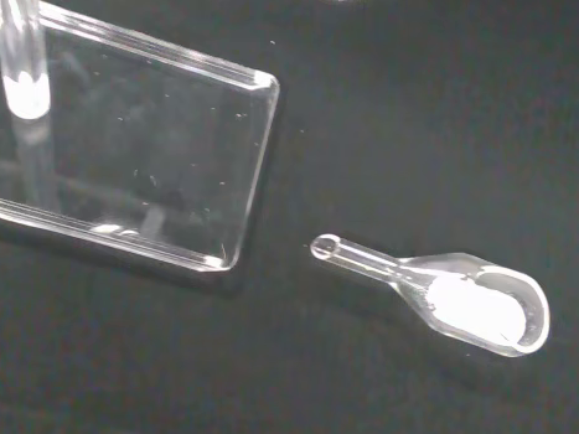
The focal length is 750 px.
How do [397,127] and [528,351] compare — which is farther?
[397,127]

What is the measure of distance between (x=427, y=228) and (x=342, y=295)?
5.2 centimetres

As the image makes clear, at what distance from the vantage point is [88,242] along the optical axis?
30.0 centimetres

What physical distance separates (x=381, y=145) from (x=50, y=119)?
146 mm

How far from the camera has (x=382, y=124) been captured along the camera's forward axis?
352 millimetres

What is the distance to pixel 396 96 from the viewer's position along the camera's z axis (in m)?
0.359

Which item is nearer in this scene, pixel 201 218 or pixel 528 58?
pixel 201 218

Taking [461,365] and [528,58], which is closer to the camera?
[461,365]

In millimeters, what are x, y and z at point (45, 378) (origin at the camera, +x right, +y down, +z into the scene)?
(-91, 60, 281)

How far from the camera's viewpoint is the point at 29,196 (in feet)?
0.982

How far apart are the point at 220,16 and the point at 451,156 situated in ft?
0.413

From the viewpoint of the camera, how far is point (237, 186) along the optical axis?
32.4 cm

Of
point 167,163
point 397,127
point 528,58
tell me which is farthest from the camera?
point 528,58

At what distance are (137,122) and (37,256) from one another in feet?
0.230

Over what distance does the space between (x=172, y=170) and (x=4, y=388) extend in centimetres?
10.7

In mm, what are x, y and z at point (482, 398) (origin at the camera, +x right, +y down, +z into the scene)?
(81, 77, 323)

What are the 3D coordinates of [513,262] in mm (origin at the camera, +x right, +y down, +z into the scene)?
(102, 21, 347)

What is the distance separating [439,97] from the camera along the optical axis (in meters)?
0.365

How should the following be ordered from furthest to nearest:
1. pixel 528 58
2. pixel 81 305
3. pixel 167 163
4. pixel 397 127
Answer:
pixel 528 58
pixel 397 127
pixel 167 163
pixel 81 305

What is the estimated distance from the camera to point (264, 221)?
32.2 centimetres

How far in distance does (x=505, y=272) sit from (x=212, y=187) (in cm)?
13.0

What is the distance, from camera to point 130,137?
31.8 cm

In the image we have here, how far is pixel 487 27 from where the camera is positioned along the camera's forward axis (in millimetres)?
385
